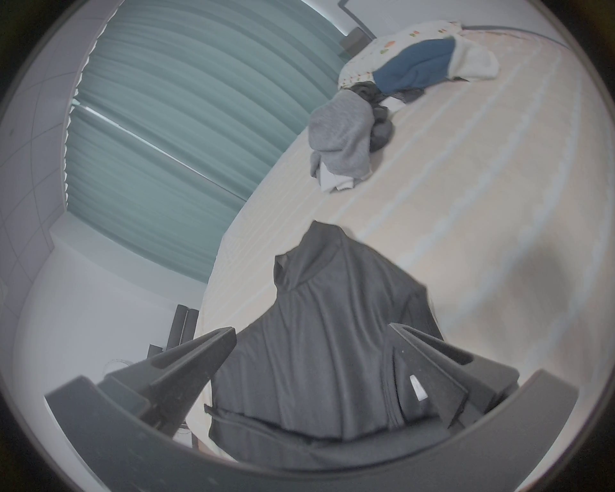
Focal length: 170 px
Q1. Any idea how far point (201, 195) is from point (259, 248), in millimeters? Tell me briefly.
A1. I'd say 1455 mm.

Q2. For this image, determine the depth of point (201, 195). [millimeters] Tell me briefly.
A2. I'd say 1509 mm.

Q3. Along the viewing direction, how far away is point (214, 131), in millimeters? Tell me briefly.
A3. It's 1132 mm away.

